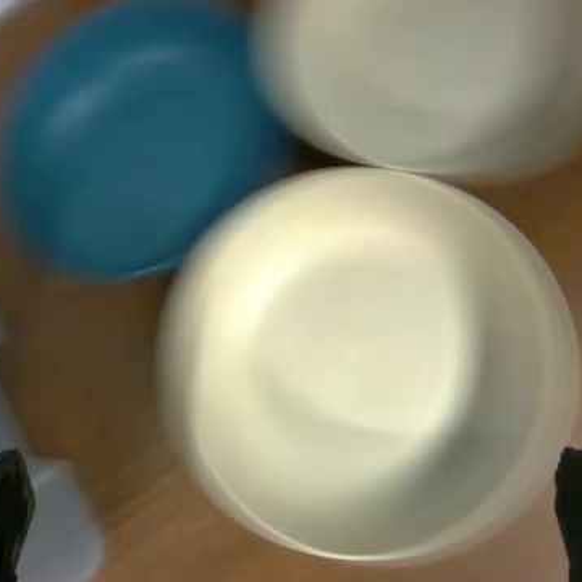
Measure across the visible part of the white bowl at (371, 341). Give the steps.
Actual size ~ 25.0 cm
Opposite edges: (160, 364), (577, 364)
Size in the image = 577 - 160 = 417 px
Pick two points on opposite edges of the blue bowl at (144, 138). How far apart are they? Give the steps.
Actual size ~ 18.8 cm
Opposite edges: (1, 193), (258, 90)
Size in the image = sqrt((258 - 1)**2 + (193 - 90)**2) = 277 px
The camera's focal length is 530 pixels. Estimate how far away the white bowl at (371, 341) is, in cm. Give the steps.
Depth = focal length * actual size / size in the image = 530 * 25.0 / 417 = 31.8 cm
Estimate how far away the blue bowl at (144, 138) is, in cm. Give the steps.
Depth = focal length * actual size / size in the image = 530 * 18.8 / 277 = 36.0 cm
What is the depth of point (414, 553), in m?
0.276
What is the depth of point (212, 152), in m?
0.372
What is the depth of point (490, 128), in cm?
33.6
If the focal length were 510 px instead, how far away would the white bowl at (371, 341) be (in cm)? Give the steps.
Depth = focal length * actual size / size in the image = 510 * 25.0 / 417 = 30.6 cm
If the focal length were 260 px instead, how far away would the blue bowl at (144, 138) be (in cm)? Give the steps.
Depth = focal length * actual size / size in the image = 260 * 18.8 / 277 = 17.6 cm
